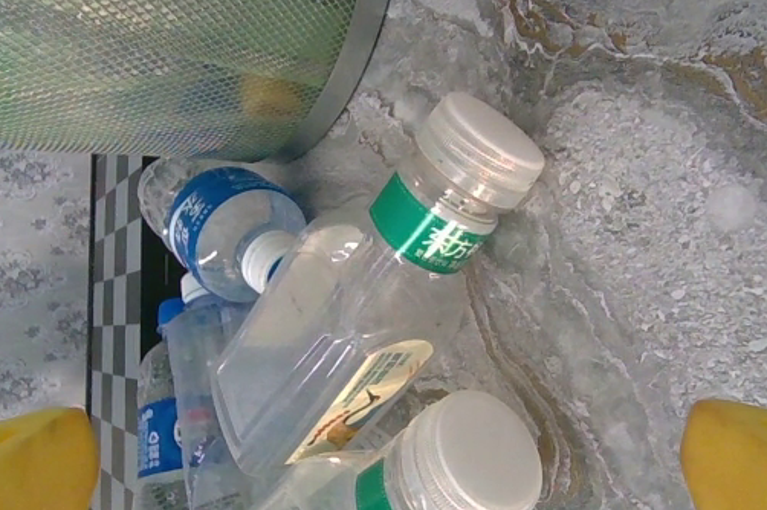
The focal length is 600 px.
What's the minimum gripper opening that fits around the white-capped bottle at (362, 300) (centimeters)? 6.5 cm
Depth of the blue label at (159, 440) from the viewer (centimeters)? 35.1 cm
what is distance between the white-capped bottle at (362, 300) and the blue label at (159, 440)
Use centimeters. 22.3 cm
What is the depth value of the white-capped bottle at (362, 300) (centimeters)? 20.0 cm
